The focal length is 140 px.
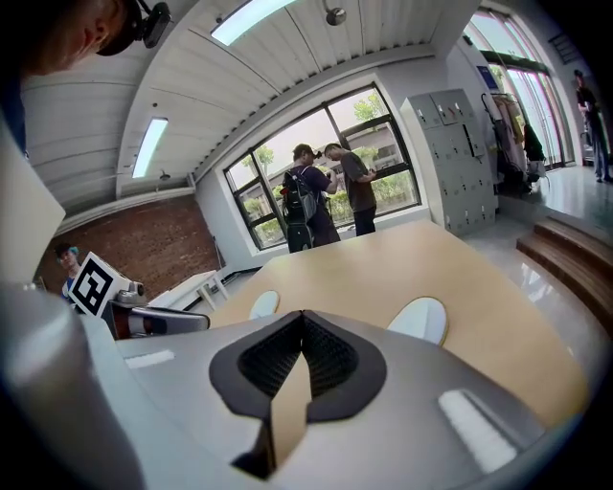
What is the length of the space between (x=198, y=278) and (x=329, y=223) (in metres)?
1.51

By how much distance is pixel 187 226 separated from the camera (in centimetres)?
280.9

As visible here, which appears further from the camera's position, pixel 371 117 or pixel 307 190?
pixel 371 117

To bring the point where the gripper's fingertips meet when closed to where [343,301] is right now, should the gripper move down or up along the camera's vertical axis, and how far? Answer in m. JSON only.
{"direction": "down", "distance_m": 0.111}

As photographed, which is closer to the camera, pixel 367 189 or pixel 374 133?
pixel 367 189

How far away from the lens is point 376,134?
1.85 meters

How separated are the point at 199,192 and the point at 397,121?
4.30 metres

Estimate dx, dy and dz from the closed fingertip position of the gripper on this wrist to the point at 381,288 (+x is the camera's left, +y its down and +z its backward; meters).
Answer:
(-0.204, 0.074, -0.235)

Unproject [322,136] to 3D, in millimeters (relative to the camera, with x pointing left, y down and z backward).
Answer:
(-269, -1767, -2133)

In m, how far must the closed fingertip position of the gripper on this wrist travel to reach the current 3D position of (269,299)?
0.43

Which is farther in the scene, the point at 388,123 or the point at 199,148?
the point at 199,148

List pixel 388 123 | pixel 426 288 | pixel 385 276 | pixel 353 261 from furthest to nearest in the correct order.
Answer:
pixel 388 123, pixel 353 261, pixel 385 276, pixel 426 288

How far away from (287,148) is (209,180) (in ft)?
6.41

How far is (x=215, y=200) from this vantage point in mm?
2939

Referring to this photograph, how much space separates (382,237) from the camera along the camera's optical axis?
0.62m

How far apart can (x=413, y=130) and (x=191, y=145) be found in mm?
3414

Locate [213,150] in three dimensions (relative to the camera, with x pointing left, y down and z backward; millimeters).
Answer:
(1911, -1834, -2366)

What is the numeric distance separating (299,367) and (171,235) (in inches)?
144.02

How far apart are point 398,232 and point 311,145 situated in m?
2.33

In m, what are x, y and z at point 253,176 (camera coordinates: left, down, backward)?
(1.109, -1.329, -2.766)

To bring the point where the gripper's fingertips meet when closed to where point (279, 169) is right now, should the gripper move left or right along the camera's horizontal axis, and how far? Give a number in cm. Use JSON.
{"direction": "left", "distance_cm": 51.6}

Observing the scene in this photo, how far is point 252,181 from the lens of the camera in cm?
276.7

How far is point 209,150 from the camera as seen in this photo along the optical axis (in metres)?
2.30

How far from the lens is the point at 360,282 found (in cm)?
40.2

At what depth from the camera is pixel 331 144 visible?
4.174 feet

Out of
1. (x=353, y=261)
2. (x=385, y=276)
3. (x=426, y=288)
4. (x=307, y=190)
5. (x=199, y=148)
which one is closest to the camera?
(x=426, y=288)

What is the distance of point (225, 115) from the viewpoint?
63.96 inches
